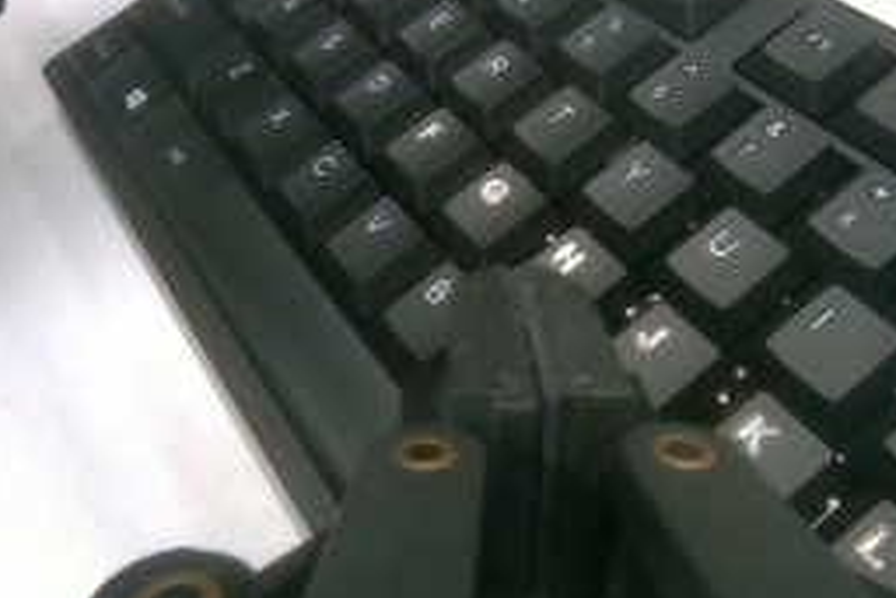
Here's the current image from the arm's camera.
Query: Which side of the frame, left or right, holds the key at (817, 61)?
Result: right
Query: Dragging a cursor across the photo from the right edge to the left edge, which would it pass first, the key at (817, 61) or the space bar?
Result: the key
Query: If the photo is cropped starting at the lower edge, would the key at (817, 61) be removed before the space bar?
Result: no
